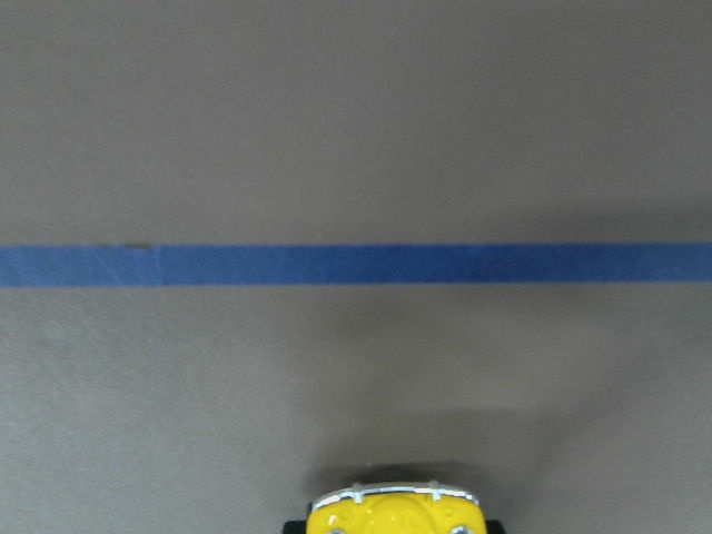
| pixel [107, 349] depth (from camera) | 12.3 cm. |
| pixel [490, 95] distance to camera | 10.0 cm. |
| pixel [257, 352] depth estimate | 12.6 cm. |
